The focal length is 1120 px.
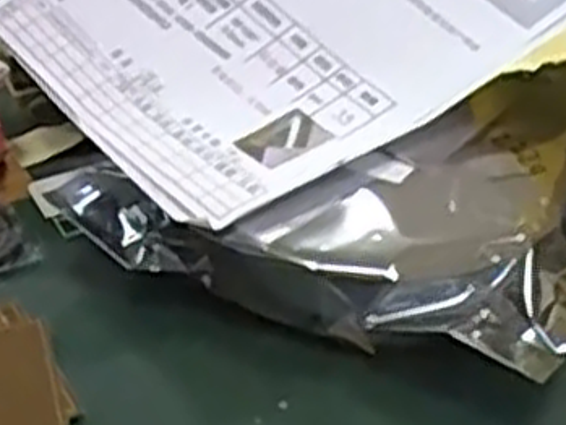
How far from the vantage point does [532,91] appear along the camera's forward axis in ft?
1.747

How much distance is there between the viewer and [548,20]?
1.746ft

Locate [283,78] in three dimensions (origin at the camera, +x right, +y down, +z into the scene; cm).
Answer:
(0.0, -6.2, 52.7)

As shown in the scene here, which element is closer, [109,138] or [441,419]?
[441,419]

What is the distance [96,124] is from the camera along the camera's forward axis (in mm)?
512

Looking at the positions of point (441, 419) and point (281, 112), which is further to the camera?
point (281, 112)

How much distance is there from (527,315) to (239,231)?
0.118 metres

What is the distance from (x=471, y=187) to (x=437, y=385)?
3.52 inches

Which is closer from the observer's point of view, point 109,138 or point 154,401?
point 154,401

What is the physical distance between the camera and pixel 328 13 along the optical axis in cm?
54.5

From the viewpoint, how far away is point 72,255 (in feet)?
1.668

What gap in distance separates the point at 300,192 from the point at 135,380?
0.342ft

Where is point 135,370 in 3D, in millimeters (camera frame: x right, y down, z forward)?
(-60, 65, 455)

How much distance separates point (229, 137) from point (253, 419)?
132 mm

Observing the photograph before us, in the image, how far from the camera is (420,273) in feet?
1.470

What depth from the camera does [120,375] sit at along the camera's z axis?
1.488 feet

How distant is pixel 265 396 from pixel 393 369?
0.054 m

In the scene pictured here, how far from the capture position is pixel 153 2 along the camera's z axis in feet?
1.837

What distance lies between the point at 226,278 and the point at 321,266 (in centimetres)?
4.6

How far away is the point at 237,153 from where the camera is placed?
19.45 inches

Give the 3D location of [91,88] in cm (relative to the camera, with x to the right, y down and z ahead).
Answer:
(-9.1, -5.9, 53.1)
